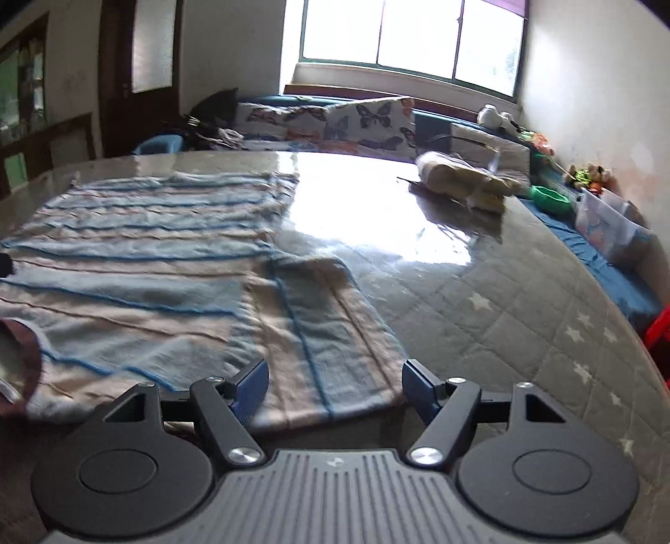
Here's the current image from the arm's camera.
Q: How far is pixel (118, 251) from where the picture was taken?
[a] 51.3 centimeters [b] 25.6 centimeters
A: [b] 25.6 centimeters
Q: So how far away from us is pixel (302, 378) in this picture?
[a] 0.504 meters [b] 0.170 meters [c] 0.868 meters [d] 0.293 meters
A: [b] 0.170 meters
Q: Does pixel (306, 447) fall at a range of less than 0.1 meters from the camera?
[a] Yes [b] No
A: [b] No
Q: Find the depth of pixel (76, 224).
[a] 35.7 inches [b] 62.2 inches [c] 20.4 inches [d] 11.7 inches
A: [d] 11.7 inches
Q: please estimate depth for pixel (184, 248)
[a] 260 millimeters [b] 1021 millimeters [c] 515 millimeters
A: [a] 260 millimeters
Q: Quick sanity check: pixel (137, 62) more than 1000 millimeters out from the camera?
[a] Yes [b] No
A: [a] Yes
